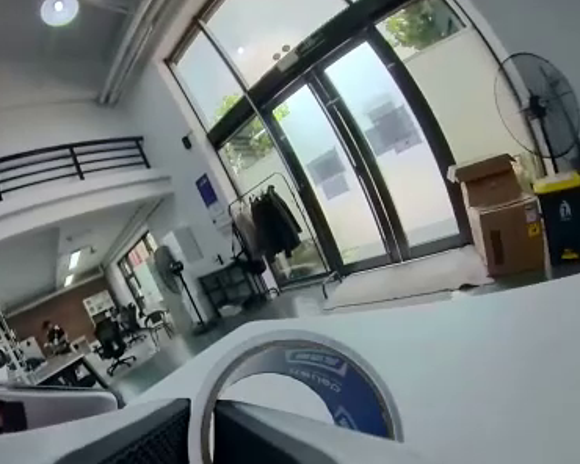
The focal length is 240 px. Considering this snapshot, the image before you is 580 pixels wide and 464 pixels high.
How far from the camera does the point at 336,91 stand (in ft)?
8.931

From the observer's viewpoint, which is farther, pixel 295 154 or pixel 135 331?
pixel 135 331

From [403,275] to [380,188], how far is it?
0.944 m

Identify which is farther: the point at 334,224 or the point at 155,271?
the point at 155,271

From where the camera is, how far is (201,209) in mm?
3661

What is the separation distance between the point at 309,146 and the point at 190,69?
240.0 cm

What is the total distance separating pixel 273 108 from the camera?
3.099 meters

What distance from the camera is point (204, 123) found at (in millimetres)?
3571

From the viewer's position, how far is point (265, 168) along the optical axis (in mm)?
3374

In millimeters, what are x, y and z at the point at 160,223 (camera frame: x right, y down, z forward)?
(-2491, -255, 4262)

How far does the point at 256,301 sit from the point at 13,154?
4356 mm

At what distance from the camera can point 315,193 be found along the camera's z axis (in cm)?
315.4

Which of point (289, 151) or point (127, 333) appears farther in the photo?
point (127, 333)

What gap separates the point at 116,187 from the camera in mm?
2994

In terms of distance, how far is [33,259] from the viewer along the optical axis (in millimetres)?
2917

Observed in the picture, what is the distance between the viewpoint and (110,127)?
11.466 ft

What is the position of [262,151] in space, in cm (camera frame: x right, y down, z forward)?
(-33.4, -111.1, 332.7)

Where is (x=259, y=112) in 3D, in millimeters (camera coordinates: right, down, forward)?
(-319, -1572, 3100)

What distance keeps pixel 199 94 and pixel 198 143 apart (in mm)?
900

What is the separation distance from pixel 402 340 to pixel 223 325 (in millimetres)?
3151

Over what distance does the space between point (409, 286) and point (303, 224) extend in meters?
1.543
